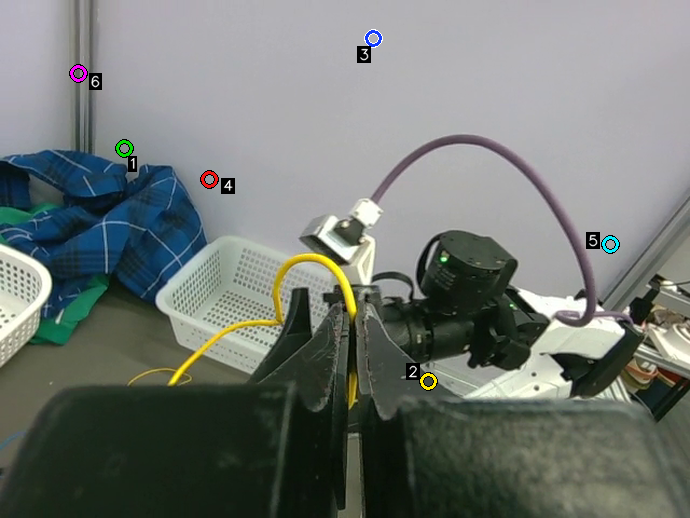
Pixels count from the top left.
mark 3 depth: 64.3 centimeters
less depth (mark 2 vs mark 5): mark 2
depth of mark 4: 81.7 centimeters
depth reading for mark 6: 74.0 centimeters
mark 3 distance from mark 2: 67.1 centimeters
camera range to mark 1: 82.1 centimeters
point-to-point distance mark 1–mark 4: 18.2 centimeters
